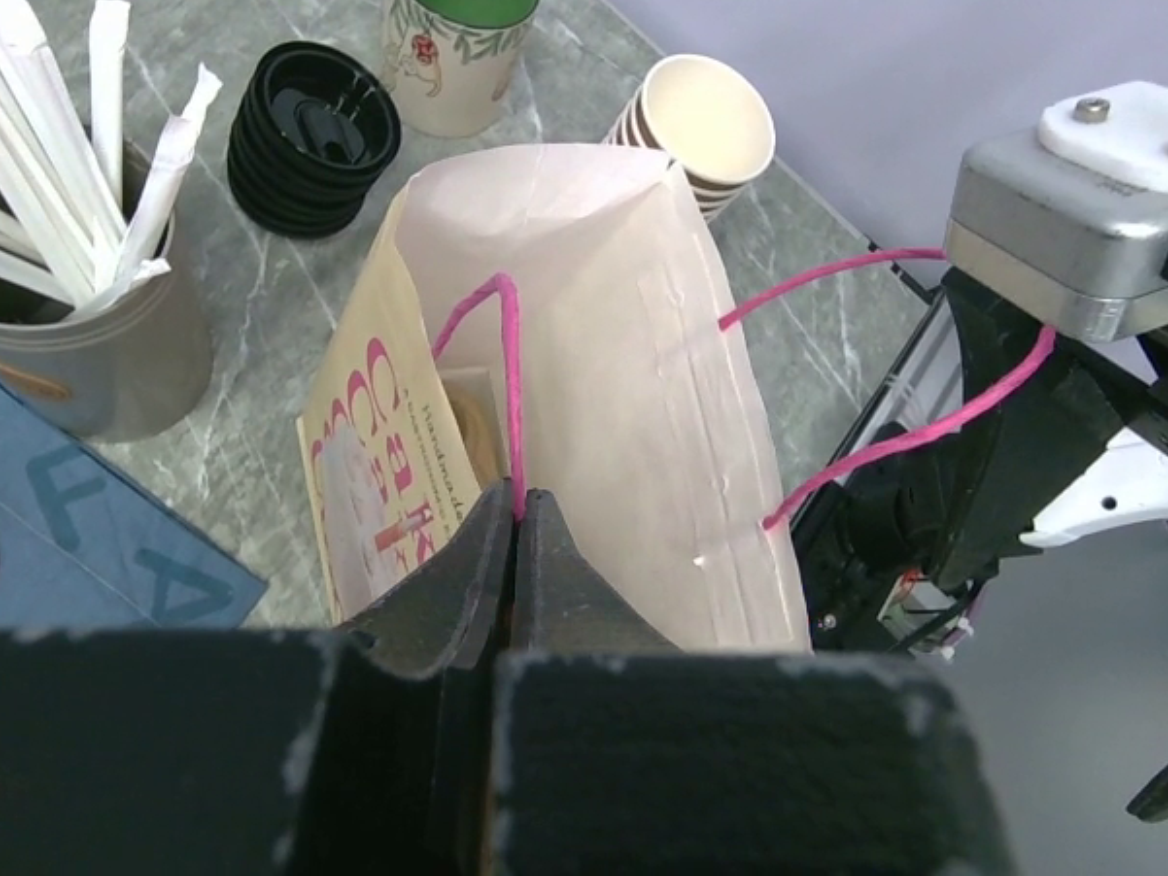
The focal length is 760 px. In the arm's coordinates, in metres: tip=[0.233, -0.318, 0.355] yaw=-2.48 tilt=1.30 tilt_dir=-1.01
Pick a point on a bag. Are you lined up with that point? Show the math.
Bag: pixel (646, 428)
Spot straight below the gripper: (363, 657)
Gap right in the picture: about 0.080 m
Gap up in the picture: about 0.068 m
Picture right, in the arm's axes = (cos(yaw), sin(yaw)) = (cos(-2.48), sin(-2.48)) = (-0.789, -0.614)
Picture up, in the arm's axes = (-sin(yaw), cos(yaw)) = (0.614, -0.789)
Move = gap right * picture right + gap up * picture up = 0.080 * (-0.789, -0.614) + 0.068 * (0.614, -0.789) = (-0.021, -0.103) m
Target = tip + move = (0.233, -0.318) + (-0.021, -0.103) = (0.212, -0.421) m
Distance to move = sqrt((-0.021)^2 + (-0.103)^2) = 0.105 m
Lined up (within 0.02 m)? 0.105 >= 0.02, so no
